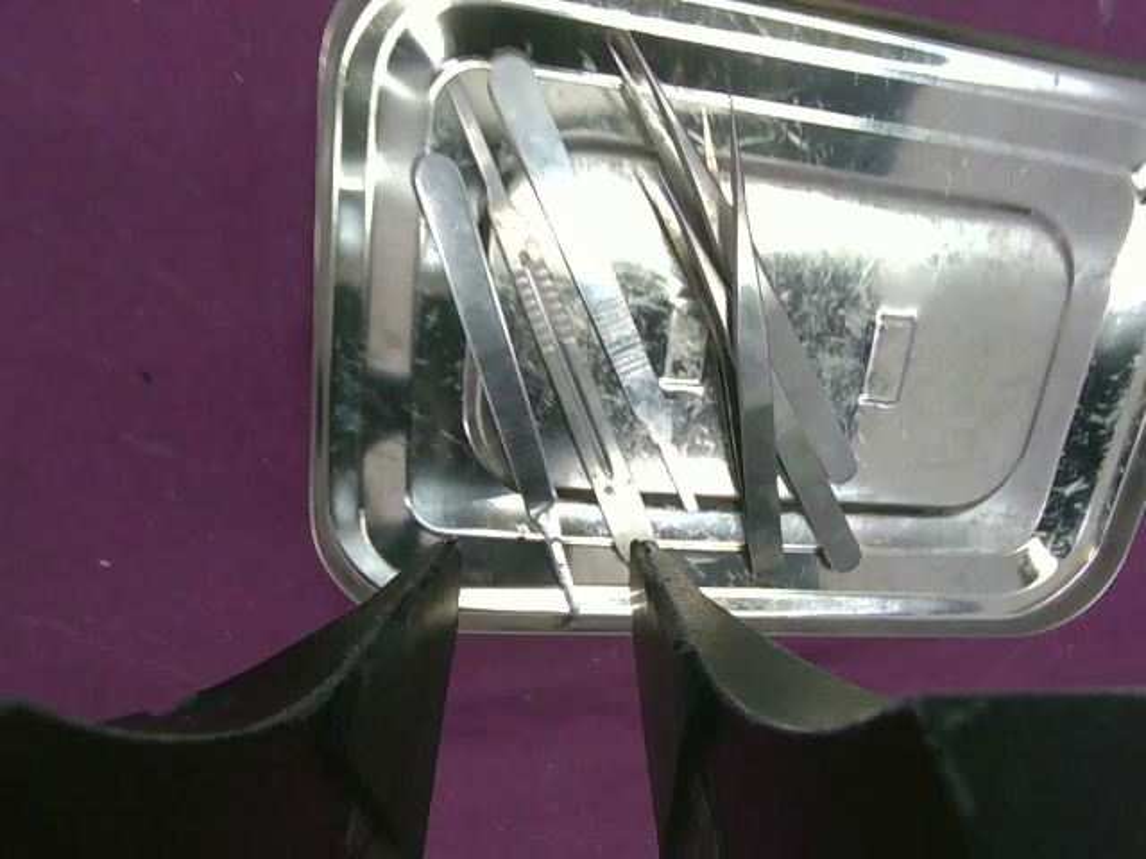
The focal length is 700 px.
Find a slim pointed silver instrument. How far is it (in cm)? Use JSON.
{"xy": [439, 187], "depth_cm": 16.6}
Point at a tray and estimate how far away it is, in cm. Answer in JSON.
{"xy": [949, 183], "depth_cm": 18.7}
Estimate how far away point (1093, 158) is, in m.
0.192
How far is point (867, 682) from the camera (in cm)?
22.7
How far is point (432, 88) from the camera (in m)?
0.160
